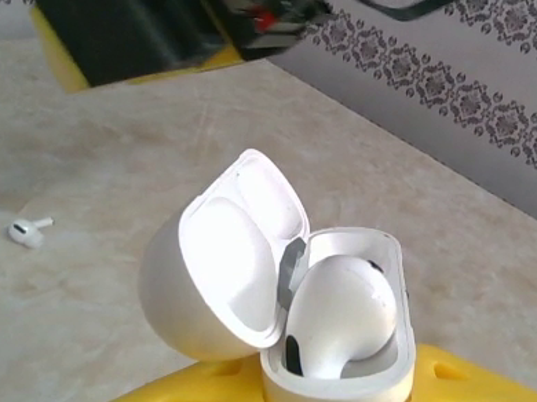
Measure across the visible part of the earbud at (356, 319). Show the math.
Physical span ≈ 1.5 cm
Opposite edges: (289, 310), (394, 325)
Span in the image = √((394 - 289)² + (325 - 310)²) = 106 px
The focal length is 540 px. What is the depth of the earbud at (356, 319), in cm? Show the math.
Depth = focal length · physical span / span in the image = 540 · 1.5 / 106 = 7.6 cm
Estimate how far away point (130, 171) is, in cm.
47.9
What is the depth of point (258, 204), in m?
0.102
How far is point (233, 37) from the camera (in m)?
0.198
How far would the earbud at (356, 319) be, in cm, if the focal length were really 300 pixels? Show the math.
Depth = focal length · physical span / span in the image = 300 · 1.5 / 106 = 4.2 cm
